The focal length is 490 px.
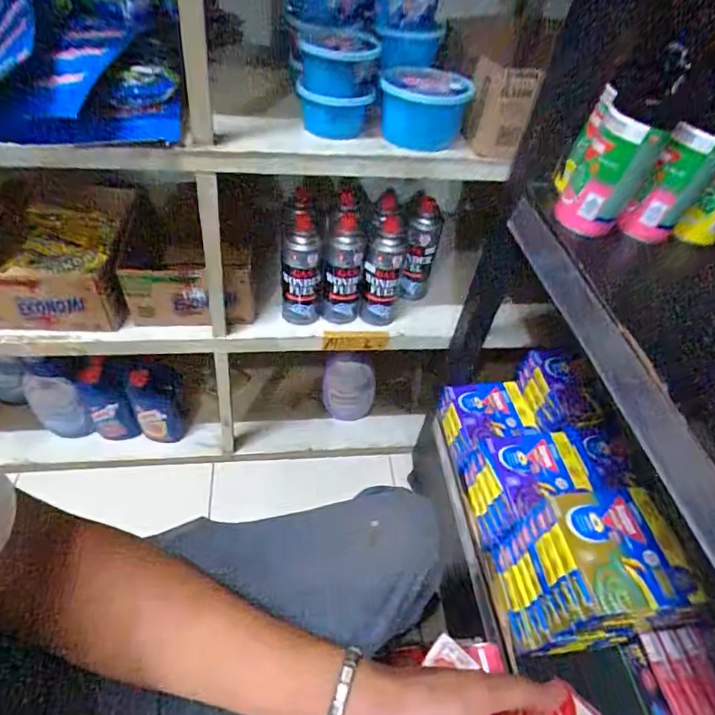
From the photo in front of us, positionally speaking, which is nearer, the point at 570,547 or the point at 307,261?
the point at 570,547

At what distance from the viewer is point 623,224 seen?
52.4 cm

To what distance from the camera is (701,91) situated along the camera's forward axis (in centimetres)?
43.9

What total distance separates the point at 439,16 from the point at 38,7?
50.1 cm

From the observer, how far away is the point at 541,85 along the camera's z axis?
550mm

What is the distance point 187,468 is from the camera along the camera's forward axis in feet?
3.56

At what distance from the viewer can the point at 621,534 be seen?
565 mm

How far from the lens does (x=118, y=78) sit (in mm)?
527

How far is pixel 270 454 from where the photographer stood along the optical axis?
1.09 metres

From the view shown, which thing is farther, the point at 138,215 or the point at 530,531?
the point at 138,215

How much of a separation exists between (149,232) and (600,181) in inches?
24.31

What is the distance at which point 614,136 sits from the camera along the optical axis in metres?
0.46

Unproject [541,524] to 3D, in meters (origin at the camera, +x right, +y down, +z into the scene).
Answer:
(0.228, 0.207, 0.604)

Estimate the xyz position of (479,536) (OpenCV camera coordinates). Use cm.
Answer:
(19.3, 28.3, 77.1)

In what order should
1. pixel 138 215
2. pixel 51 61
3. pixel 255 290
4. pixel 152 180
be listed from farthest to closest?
pixel 255 290, pixel 138 215, pixel 152 180, pixel 51 61

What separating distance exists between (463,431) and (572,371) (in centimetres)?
21.2

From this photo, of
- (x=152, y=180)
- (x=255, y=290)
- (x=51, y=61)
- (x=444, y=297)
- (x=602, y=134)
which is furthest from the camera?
(x=444, y=297)

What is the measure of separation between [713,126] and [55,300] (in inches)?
32.93

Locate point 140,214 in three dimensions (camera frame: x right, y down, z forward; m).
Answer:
(-0.318, -0.209, 0.710)

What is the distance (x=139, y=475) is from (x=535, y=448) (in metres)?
0.83

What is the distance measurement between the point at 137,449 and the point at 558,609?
869mm

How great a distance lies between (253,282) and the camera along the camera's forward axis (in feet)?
2.61

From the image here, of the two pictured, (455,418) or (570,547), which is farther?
(455,418)
